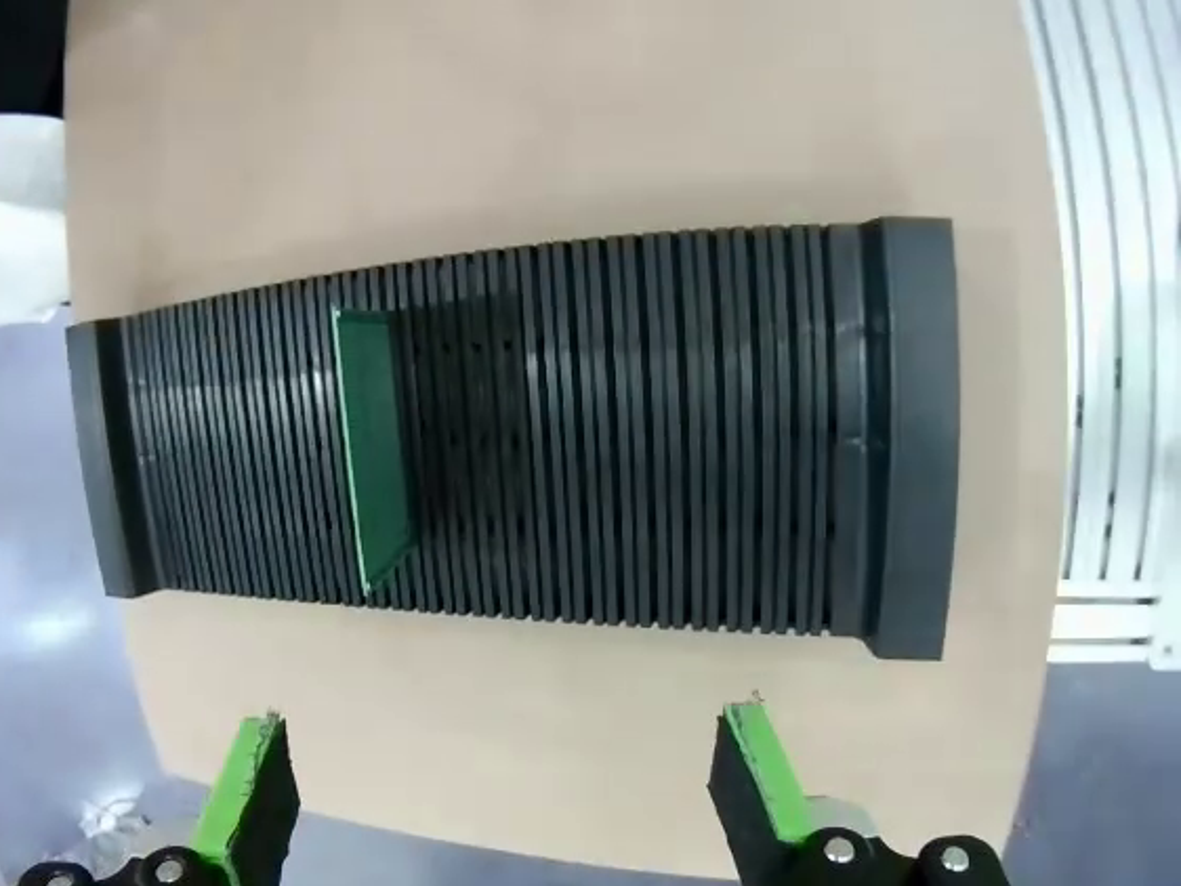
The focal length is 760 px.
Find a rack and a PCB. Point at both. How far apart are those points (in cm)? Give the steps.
Rack: pixel (677, 420), depth ≈ 32.2 cm
PCB: pixel (373, 446), depth ≈ 33.9 cm
Offset in the image plane ≈ 13.5 cm
Depth offset = 33.9 - 32.2 = 1.7 cm
Total distance = √(offset in the image plane² + depth offset²) = √(13.5² + 1.7²) = 13.6 cm
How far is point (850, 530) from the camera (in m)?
0.302
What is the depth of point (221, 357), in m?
0.402
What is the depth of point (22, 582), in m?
1.888
